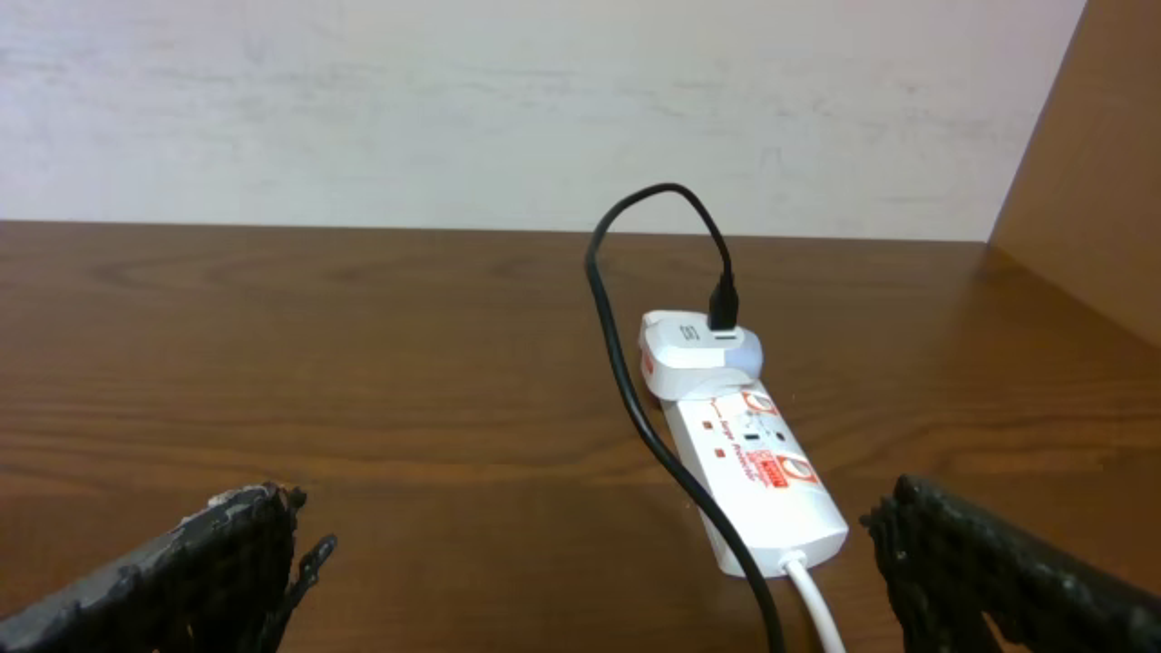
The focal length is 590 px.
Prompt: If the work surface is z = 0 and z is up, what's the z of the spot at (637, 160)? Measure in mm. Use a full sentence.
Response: Measured up from the work surface, the spot at (637, 160) is at 77 mm.

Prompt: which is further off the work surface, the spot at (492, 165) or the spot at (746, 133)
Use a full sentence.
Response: The one that's higher is the spot at (746, 133).

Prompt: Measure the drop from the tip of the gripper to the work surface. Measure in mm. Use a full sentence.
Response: To bring its tips level with the work surface, the hand must descend 161 mm.

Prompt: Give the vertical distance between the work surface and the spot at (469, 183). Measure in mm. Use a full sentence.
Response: Relative to the work surface, the height of the spot at (469, 183) is 51 mm.

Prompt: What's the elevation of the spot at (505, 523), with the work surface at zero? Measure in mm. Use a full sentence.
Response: The spot at (505, 523) is 0 mm above the work surface.

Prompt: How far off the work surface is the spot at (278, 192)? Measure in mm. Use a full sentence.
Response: Relative to the work surface, the height of the spot at (278, 192) is 39 mm.

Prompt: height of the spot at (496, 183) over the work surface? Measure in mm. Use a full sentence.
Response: Measured up from the work surface, the spot at (496, 183) is at 51 mm.

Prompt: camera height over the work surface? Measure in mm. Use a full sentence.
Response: The camera is 240 mm above the work surface.

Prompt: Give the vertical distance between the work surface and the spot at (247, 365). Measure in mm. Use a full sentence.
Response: Measured up from the work surface, the spot at (247, 365) is at 0 mm.

